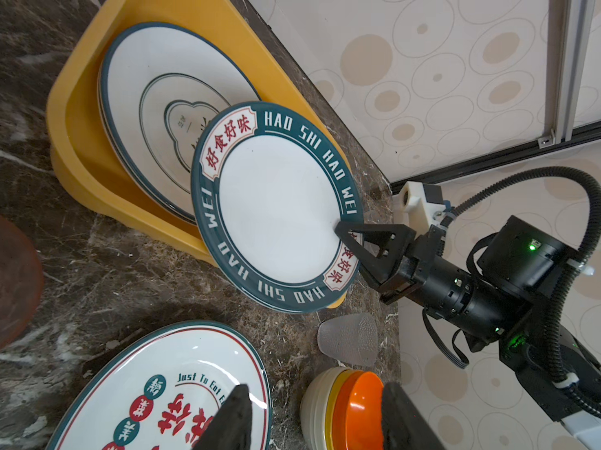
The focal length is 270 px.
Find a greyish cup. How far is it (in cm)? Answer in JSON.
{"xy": [348, 338], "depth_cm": 40.1}
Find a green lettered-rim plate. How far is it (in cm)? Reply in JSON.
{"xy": [279, 212], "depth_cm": 27.7}
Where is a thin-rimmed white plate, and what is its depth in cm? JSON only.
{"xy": [156, 97], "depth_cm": 26.6}
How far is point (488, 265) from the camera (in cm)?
28.5
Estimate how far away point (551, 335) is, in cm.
24.6
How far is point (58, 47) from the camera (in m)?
0.222
